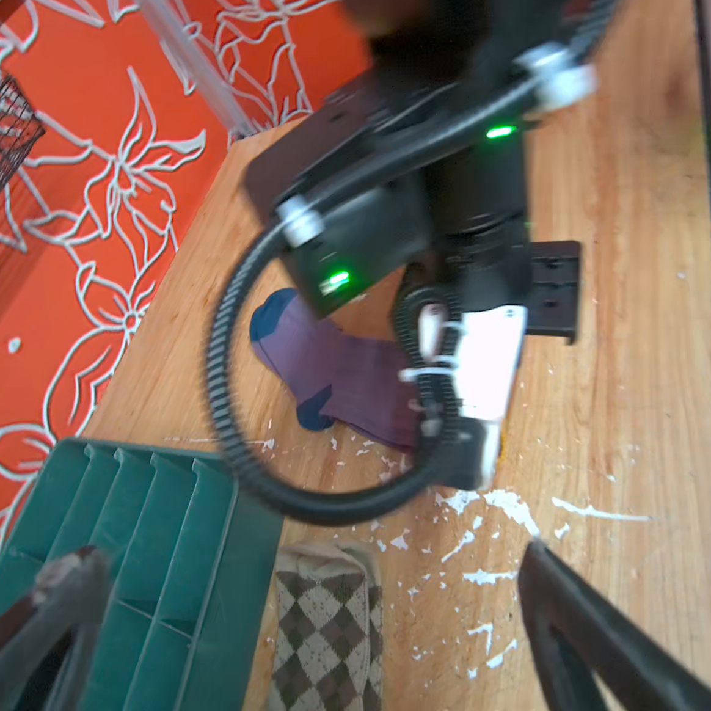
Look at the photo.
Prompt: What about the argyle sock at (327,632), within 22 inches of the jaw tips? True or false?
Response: True

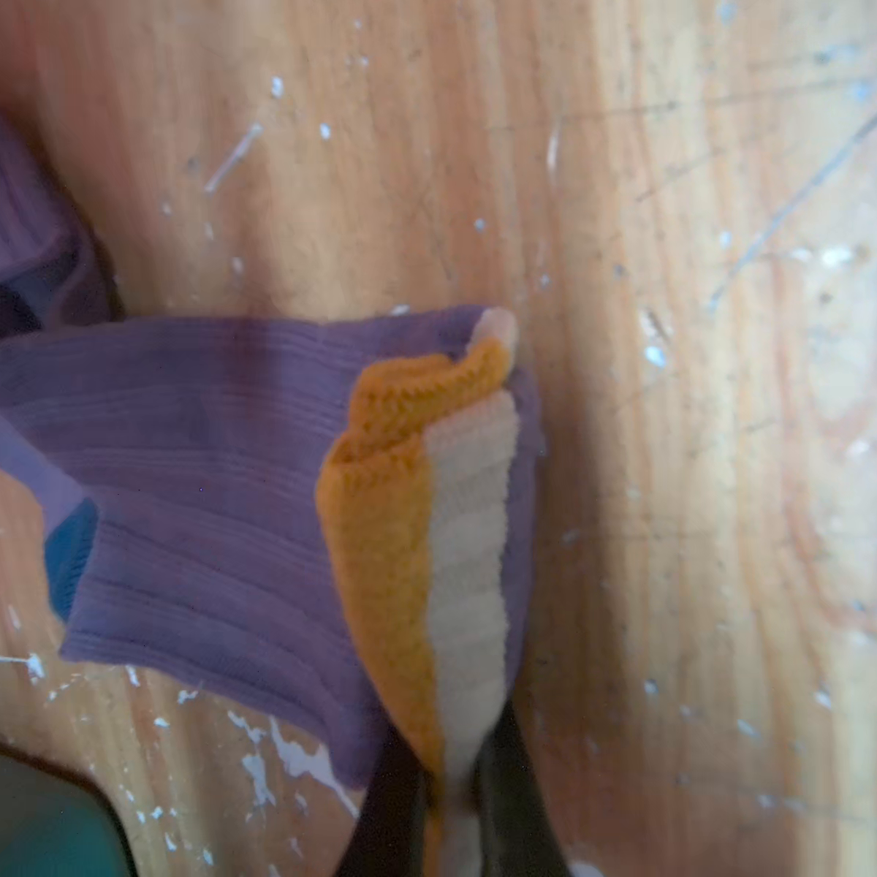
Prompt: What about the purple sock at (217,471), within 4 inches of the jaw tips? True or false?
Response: True

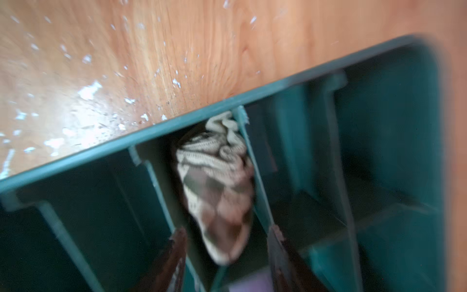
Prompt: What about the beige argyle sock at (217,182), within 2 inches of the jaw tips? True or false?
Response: True

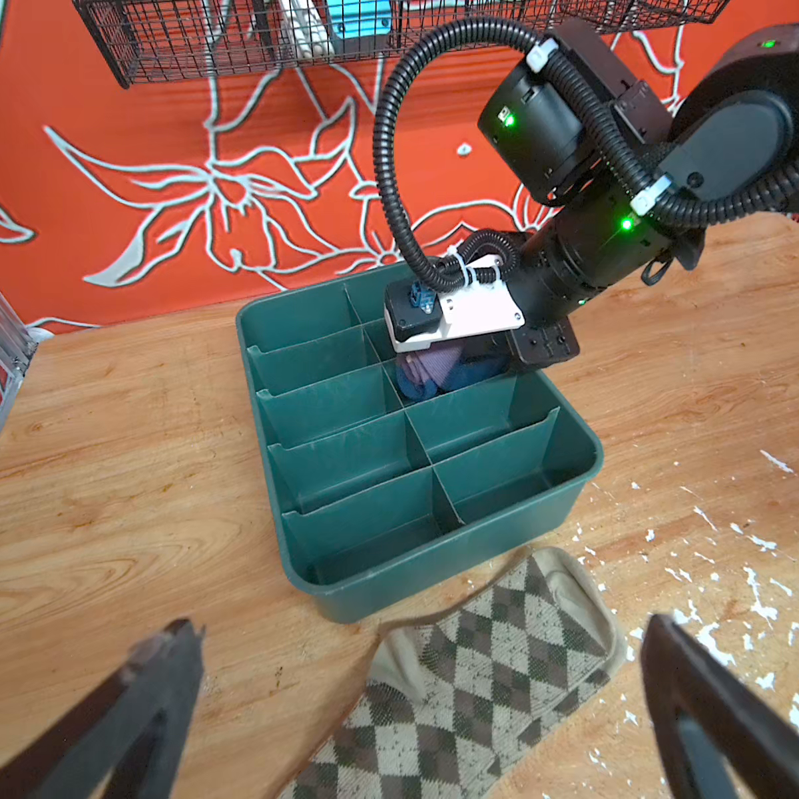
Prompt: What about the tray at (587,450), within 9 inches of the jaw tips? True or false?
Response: False

